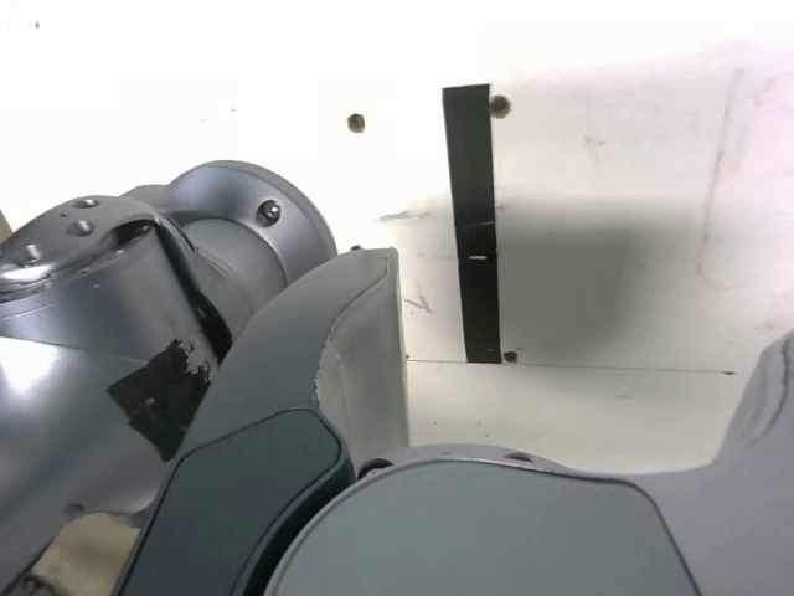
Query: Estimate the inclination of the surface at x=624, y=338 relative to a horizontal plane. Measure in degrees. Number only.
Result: 0
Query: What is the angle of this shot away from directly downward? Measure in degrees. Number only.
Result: 35
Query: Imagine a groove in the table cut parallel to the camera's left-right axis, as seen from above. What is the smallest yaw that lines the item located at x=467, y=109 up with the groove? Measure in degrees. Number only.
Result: 82
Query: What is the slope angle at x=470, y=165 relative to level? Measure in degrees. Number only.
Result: 1
